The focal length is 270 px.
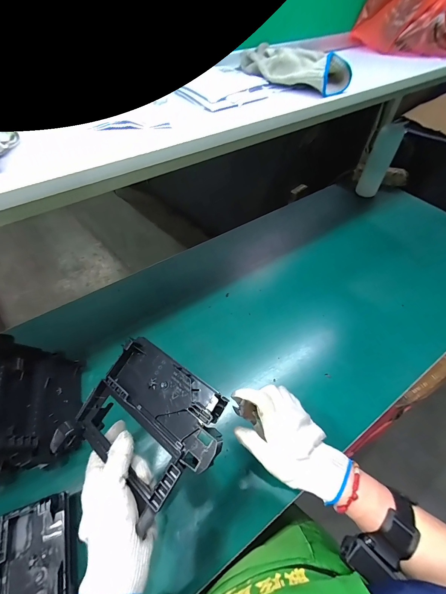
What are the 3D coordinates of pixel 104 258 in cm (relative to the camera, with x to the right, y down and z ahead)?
(-86.9, -28.5, 193.9)

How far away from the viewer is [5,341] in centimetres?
43.3

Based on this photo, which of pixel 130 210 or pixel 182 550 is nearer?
pixel 182 550

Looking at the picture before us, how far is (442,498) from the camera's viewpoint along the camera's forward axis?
111.3cm

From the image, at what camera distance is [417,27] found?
1.611ft

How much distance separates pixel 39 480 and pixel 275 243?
2.485 feet

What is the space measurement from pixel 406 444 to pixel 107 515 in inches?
55.10

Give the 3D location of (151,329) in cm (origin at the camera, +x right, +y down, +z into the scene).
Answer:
(-17.3, 8.0, 64.0)

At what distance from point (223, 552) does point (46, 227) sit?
7.602 feet

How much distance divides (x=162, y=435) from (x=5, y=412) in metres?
0.275

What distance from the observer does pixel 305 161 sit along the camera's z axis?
1.073 metres

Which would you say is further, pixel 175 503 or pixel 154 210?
pixel 154 210

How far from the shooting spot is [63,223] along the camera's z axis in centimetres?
207.1

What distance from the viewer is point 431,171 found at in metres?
1.031

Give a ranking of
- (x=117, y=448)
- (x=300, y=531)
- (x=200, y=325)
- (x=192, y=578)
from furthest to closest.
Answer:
(x=200, y=325) > (x=300, y=531) > (x=192, y=578) > (x=117, y=448)

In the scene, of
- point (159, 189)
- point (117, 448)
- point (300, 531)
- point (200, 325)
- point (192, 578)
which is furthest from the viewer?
point (159, 189)

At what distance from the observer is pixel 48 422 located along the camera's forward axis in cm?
43.1

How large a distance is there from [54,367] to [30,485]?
18.7 centimetres

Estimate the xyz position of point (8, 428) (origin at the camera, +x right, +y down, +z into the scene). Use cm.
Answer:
(-31.6, 19.4, 39.0)

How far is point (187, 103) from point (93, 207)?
204.6 cm

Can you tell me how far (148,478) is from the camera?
31.0cm

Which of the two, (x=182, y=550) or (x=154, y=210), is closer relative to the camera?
(x=182, y=550)

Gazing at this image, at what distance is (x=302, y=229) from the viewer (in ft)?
2.763
